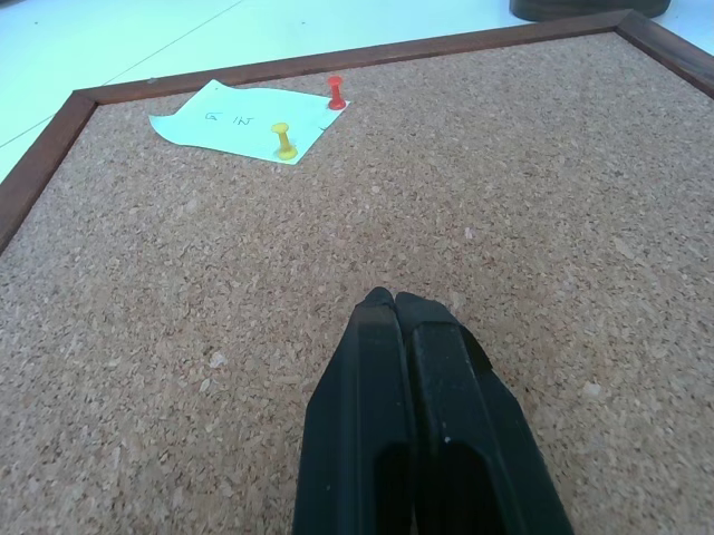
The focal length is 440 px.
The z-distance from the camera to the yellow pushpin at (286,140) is 16 centimetres.
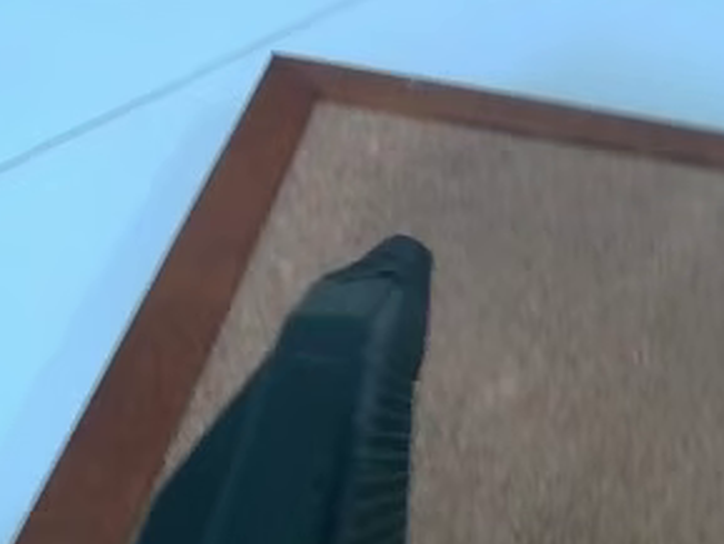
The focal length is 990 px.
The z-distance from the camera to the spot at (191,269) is 22 centimetres.
